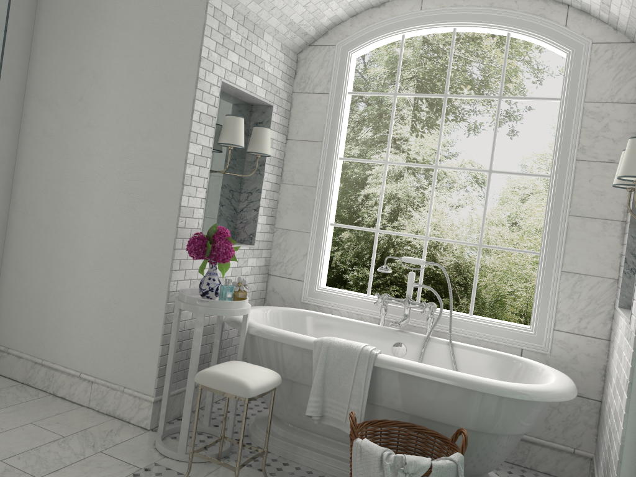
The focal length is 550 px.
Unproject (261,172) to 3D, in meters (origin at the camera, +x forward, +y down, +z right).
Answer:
(4.25, -0.33, -0.43)

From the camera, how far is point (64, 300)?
377cm

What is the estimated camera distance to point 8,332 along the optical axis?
3986 millimetres

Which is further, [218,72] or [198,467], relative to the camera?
[218,72]

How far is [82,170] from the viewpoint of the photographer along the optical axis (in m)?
3.77

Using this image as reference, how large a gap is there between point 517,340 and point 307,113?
2308 mm

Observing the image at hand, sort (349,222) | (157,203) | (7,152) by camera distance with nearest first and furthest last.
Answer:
(157,203) → (7,152) → (349,222)

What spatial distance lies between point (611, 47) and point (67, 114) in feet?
12.1

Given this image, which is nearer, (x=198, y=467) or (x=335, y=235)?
(x=198, y=467)

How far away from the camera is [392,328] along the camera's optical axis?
377 cm

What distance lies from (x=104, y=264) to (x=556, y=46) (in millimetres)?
3345

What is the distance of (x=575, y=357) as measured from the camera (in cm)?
352

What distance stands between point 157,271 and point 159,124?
930mm

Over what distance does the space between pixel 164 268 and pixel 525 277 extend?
21.4 ft

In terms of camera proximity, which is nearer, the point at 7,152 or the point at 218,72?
the point at 218,72

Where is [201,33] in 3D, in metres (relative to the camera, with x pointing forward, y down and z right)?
(3.41, -1.13, -0.72)

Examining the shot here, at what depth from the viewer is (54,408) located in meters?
3.54

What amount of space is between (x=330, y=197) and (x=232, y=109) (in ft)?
3.27

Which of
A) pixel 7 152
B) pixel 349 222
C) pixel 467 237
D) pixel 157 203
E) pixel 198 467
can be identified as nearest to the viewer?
pixel 198 467

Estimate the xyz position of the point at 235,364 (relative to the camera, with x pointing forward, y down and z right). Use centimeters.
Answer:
(296, 81, -45)

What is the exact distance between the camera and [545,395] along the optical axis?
2691 millimetres

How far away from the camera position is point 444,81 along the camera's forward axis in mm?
9136

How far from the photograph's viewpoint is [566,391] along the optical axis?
2.78 metres
